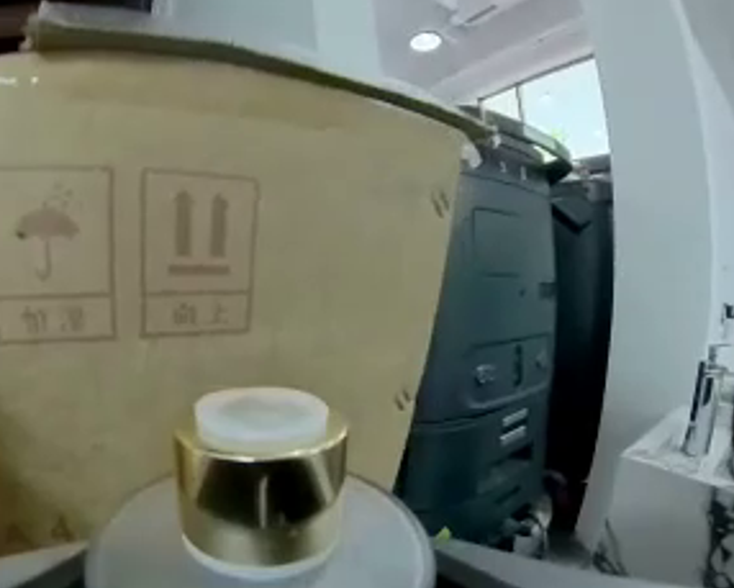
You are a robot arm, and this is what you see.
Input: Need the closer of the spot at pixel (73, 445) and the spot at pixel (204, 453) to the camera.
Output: spot at pixel (204, 453)
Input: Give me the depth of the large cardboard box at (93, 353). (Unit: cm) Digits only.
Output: 13.3
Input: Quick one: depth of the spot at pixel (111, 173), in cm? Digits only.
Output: 12.8
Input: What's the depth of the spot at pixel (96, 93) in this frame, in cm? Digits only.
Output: 12.0
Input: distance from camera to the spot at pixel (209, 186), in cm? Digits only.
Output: 15.3
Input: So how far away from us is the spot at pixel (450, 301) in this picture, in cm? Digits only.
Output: 72.6
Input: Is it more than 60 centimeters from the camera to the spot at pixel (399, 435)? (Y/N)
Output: N.
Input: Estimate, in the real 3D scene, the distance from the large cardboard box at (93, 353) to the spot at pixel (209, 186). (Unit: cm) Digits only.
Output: 8.7
